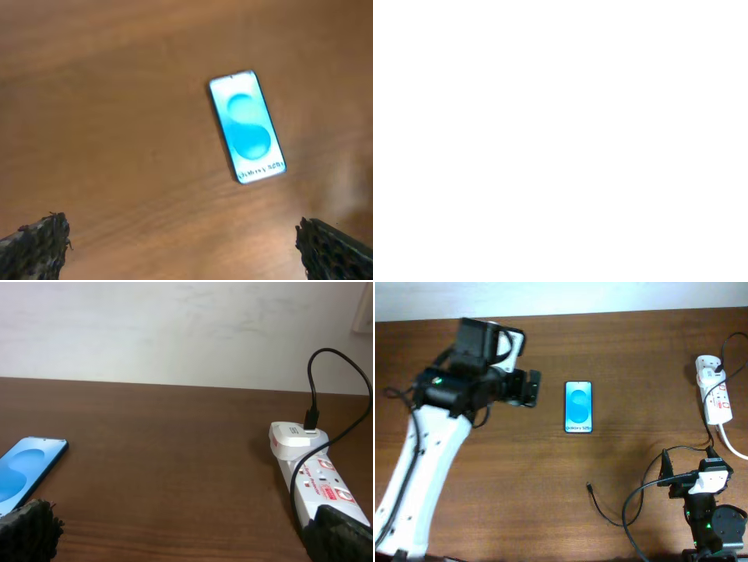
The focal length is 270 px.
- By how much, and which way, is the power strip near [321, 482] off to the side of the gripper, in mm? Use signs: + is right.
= 162
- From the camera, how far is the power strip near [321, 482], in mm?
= 323
